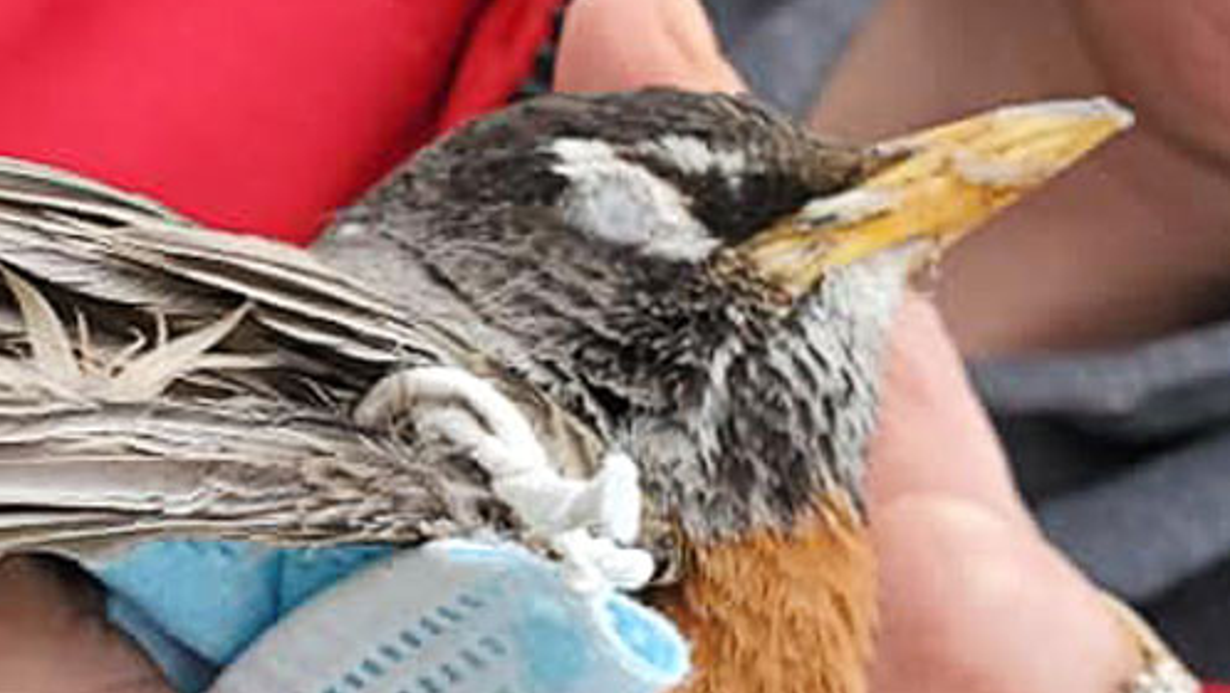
the surface at (x=419, y=580) vs the surface at (x=248, y=159) farther: the surface at (x=248, y=159)
depth of the mask ear loop: 18.8 cm
the blue face mask range from camera: 19.0 cm
the surface at (x=788, y=647) depth estimate: 21.4 cm
